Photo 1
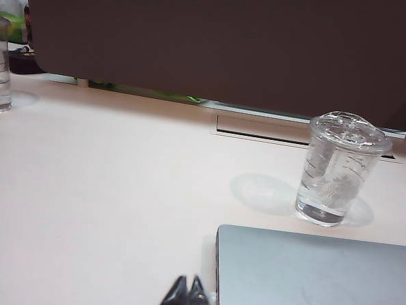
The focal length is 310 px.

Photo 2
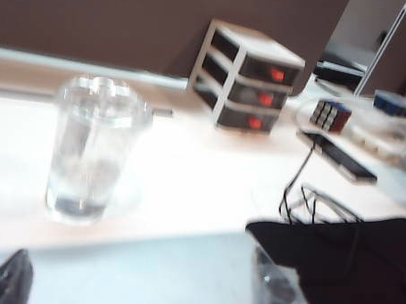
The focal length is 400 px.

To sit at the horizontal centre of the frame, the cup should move right.
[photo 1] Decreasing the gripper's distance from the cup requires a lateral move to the right.
